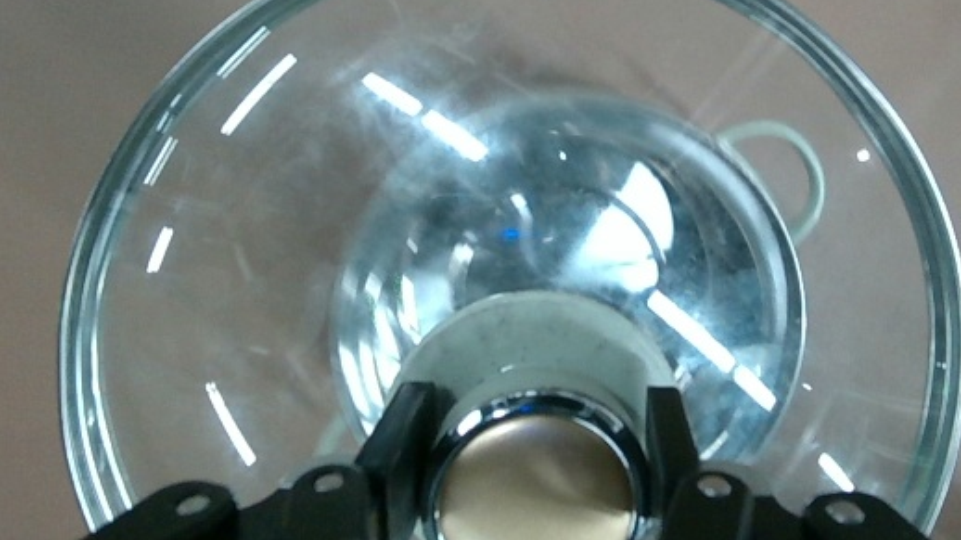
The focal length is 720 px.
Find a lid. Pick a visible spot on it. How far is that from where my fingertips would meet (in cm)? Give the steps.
Where the fingertips would meet: at (539, 448), depth ≈ 16.4 cm
Lid: at (548, 164), depth ≈ 24.2 cm
Forward = object depth - fingertip depth = 24.2 - 16.4 = 7.8 cm
Right of the fingertips ≈ -0.2 cm
Down from the fingertips ≈ -6.6 cm
Total distance = √(forward² + right² + down²) = √(7.8² + (-0.2)² + (-6.6)²) = 10.2 cm
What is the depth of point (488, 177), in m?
0.241
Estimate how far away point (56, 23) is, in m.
0.431
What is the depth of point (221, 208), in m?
0.215
